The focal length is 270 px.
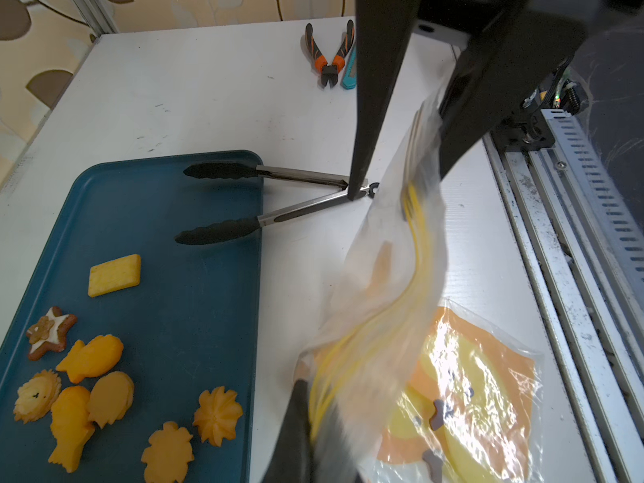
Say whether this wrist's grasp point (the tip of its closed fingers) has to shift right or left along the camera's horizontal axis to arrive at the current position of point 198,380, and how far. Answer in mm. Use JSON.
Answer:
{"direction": "left", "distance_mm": 116}

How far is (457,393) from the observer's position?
0.24 metres

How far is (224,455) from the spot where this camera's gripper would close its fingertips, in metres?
0.20

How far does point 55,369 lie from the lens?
261 mm

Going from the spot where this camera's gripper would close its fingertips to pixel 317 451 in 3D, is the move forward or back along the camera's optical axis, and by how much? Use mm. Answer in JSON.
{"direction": "back", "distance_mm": 30}

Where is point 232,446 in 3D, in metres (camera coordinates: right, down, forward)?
(-0.079, 0.167, 0.233)

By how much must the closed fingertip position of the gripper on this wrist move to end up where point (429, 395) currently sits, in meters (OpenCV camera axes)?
(0.097, 0.076, 0.145)

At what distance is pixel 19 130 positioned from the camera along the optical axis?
43.1cm

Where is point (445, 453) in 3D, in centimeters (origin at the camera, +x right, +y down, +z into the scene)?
(10.1, 16.4, 22.8)

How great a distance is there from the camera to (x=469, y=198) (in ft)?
1.10

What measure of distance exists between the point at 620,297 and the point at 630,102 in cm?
29.2

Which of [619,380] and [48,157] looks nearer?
[619,380]

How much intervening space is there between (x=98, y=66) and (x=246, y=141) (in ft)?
1.24

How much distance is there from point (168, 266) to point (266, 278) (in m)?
0.12

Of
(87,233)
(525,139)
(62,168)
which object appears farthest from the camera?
(62,168)

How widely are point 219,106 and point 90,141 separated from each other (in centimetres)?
20.8

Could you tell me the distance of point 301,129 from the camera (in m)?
0.40

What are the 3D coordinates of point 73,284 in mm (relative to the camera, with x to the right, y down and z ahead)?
(-289, 47, 302)

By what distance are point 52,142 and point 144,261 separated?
0.30m

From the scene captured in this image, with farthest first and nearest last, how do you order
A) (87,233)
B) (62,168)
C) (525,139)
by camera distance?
(62,168), (525,139), (87,233)

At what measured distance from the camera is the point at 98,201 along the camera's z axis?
1.156 ft

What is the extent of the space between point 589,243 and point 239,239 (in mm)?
387

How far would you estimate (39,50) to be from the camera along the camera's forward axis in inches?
18.17

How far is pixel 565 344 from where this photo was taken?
0.26m

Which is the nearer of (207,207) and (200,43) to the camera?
(207,207)

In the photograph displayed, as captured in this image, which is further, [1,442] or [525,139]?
[525,139]

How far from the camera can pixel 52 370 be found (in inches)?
10.24
